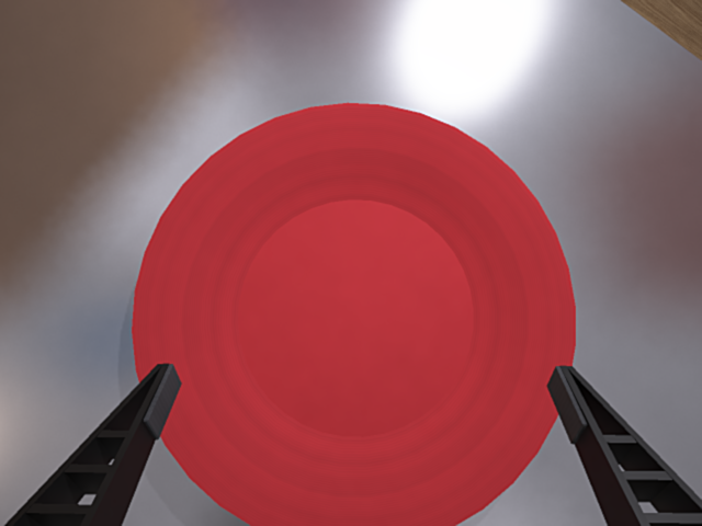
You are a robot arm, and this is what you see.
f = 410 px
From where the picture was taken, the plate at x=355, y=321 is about 240 mm away.
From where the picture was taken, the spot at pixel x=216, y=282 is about 234 mm away.
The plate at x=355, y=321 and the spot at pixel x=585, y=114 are 198 mm apart.
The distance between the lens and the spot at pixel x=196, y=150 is 248 mm.
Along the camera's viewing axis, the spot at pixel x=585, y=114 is 260 mm out.
